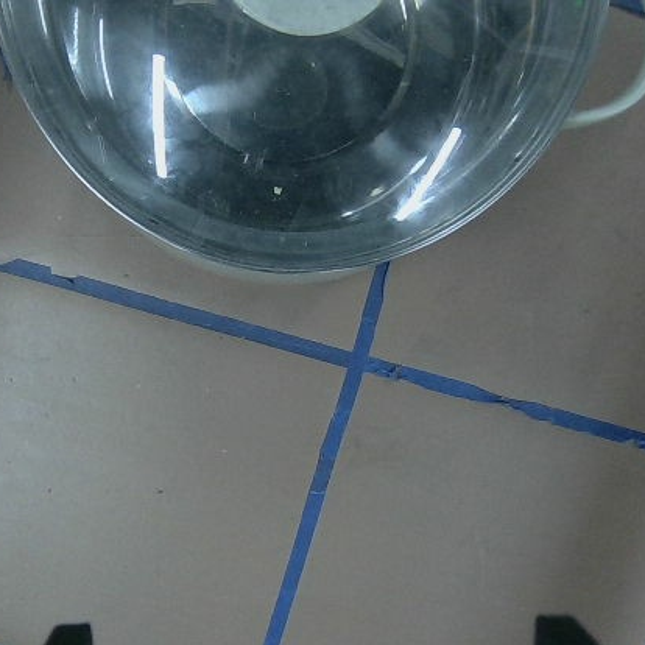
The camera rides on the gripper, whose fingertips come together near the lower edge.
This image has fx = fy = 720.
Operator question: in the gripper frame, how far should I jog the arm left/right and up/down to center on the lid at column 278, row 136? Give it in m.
0.001 to the left, 0.157 up
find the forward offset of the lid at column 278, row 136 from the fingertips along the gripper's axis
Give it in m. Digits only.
0.239
